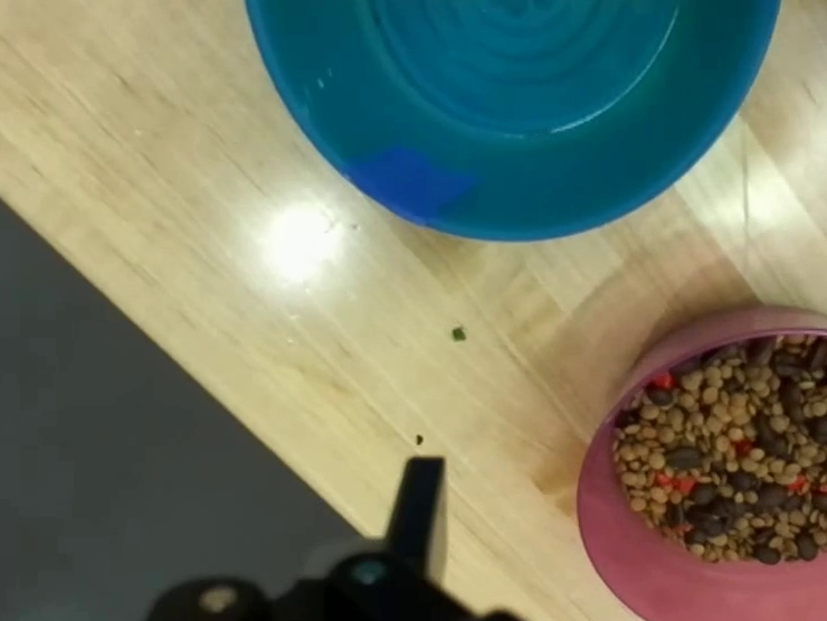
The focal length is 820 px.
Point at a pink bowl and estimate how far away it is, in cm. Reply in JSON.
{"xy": [747, 605], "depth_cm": 28.8}
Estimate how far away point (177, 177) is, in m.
0.264
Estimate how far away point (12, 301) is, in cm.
140.1
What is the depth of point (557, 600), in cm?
33.4
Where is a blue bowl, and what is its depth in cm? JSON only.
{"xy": [513, 113], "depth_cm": 23.8}
